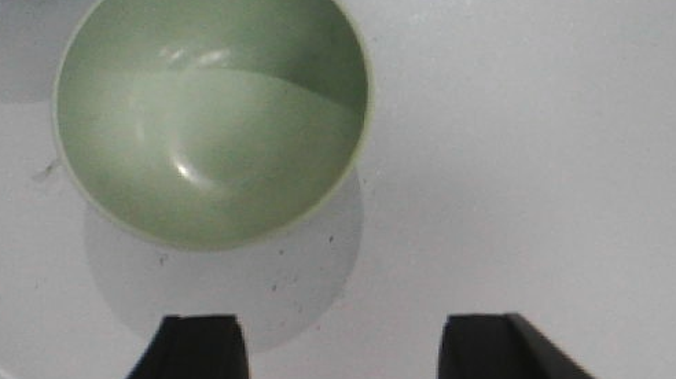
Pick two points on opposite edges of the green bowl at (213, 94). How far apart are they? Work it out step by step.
Physical size ~ 13.0 cm
Opposite edges: (74, 179), (347, 20)
Apparent size = sqrt((347 - 74)**2 + (179 - 20)**2) = 316 px
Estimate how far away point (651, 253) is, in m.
0.319
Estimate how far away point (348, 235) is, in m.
0.327
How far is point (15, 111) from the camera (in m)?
0.349
